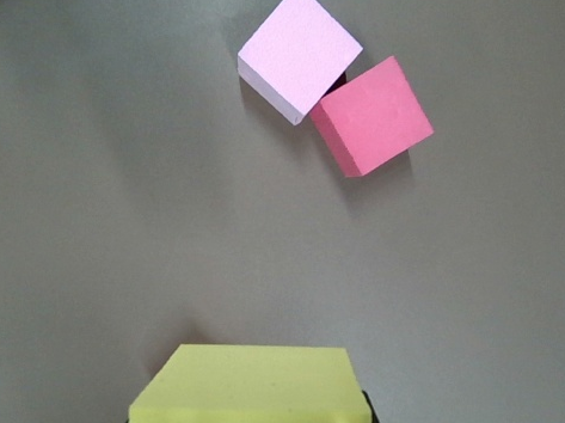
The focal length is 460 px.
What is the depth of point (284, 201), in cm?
38.0
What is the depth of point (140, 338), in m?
0.390
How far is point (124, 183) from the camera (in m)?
0.368
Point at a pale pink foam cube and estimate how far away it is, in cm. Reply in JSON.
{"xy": [300, 49], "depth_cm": 30.3}
